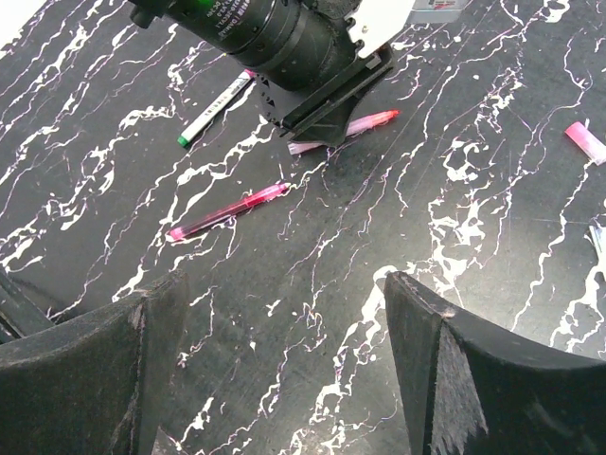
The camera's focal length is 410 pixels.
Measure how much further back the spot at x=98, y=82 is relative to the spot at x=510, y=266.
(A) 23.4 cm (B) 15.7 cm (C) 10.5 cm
B
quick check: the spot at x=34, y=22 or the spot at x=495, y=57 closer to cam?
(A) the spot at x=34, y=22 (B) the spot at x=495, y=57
B
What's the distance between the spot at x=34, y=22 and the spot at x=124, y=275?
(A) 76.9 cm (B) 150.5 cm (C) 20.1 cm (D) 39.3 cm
D
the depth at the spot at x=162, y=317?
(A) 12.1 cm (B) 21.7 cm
A
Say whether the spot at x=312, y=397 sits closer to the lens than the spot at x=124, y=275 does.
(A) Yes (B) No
A
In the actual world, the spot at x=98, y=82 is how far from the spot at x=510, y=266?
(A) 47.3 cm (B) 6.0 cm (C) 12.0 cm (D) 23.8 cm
A
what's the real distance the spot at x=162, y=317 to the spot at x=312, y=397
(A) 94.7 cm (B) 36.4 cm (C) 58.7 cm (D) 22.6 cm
D
